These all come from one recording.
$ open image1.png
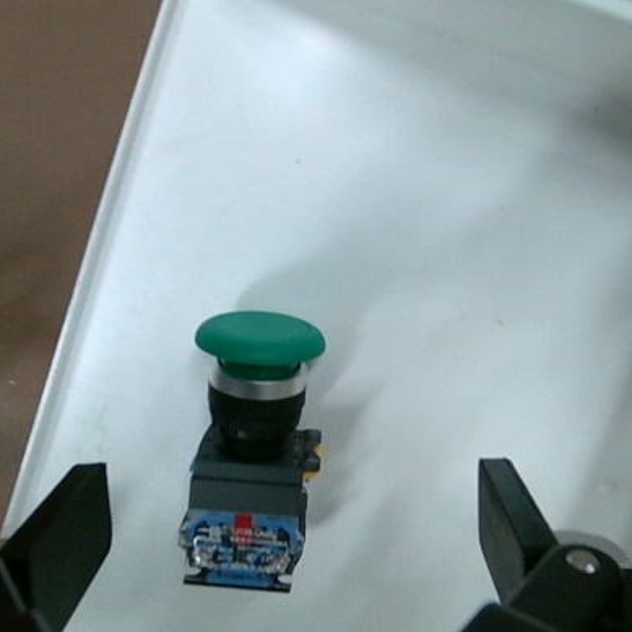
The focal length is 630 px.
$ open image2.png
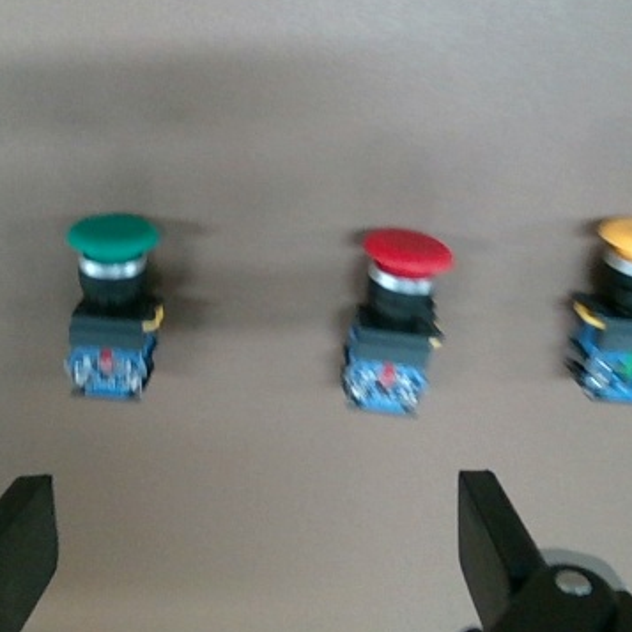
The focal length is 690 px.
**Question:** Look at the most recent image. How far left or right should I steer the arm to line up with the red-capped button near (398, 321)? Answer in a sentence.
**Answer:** In the left-right direction, the red-capped button near (398, 321) is displaced from the claw by 54 millimetres to the right.

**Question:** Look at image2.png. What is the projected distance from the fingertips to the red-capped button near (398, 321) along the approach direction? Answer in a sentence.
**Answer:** Looking down the gripper's axis, the fingertips are behind the red-capped button near (398, 321) by 133 millimetres.

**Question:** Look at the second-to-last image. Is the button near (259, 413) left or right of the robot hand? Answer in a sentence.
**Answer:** Aligning the TCP with the button near (259, 413) requires a shift to the left.

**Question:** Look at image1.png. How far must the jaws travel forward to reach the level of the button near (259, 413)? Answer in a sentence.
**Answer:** Only counting the approach direction, the button near (259, 413) is forward of the fingertip plane by 20 millimetres.

